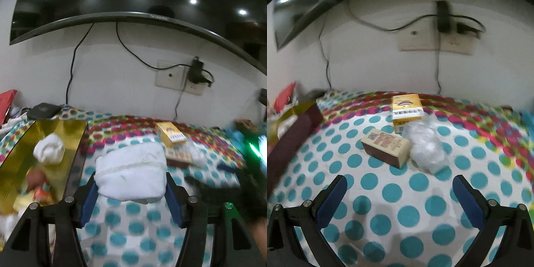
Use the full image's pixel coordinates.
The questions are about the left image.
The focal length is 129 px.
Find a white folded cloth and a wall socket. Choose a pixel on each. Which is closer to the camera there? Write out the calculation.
White folded cloth: at (131, 173), depth ≈ 8.8 cm
Wall socket: at (183, 78), depth ≈ 35.0 cm
Comparison: 8.8 < 35.0
Closer to the camera: white folded cloth
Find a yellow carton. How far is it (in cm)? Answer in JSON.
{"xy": [170, 134], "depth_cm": 32.1}
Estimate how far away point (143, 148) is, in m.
0.100
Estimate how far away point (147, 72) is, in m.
0.356
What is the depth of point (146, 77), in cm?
36.6
